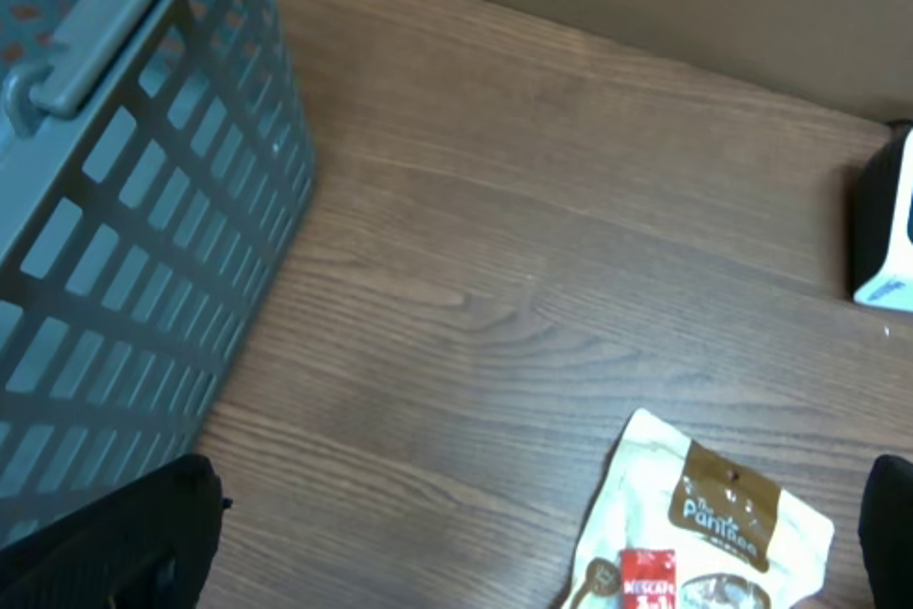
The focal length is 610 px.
How far is the basket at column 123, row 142 beyond where the jaws currently end, along the gripper axis, in metres? A rough figure will do. -> Estimated 0.14 m.
Left/right offset of the basket with respect to the end effector, in metres? A rough figure will do. -> Best guess: 0.14 m to the left.
In the eye-in-hand camera, how far vertically is the basket from the gripper's approach line, in metres? A rough figure will do. -> Estimate: 0.02 m up.
